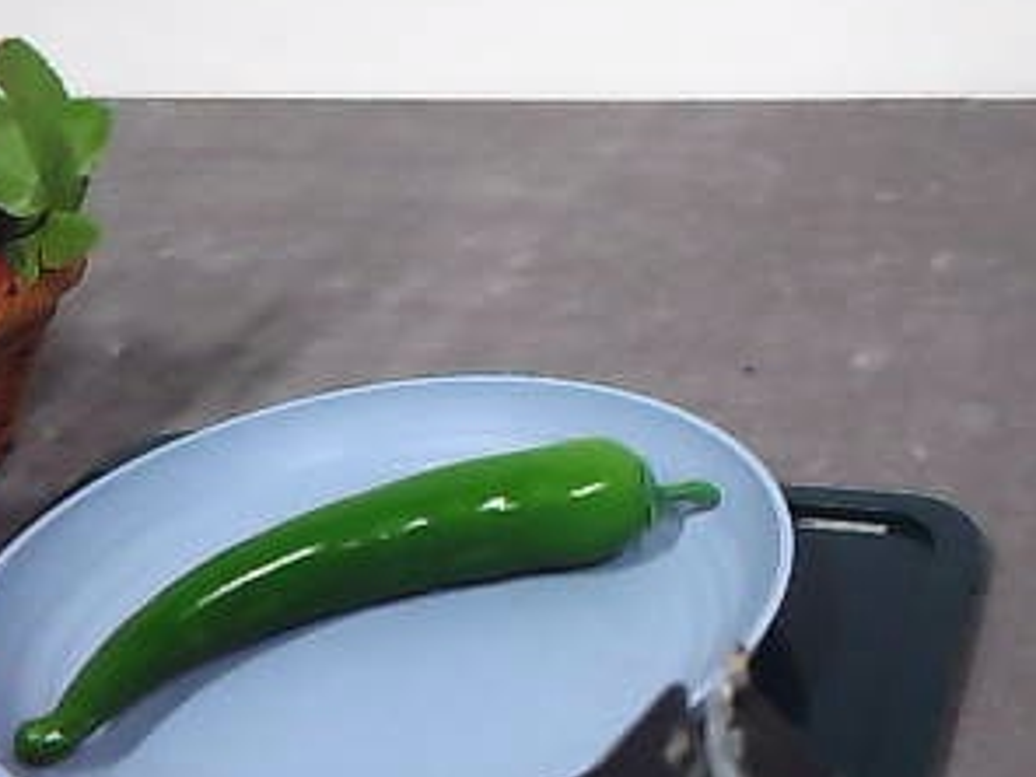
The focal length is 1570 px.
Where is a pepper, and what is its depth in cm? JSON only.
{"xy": [558, 505], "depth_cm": 39.7}
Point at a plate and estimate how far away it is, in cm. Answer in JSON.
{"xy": [404, 733], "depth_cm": 36.0}
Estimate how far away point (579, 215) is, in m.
0.655
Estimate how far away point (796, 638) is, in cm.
38.7
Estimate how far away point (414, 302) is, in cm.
59.1
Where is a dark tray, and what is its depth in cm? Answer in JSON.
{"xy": [862, 656], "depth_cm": 37.9}
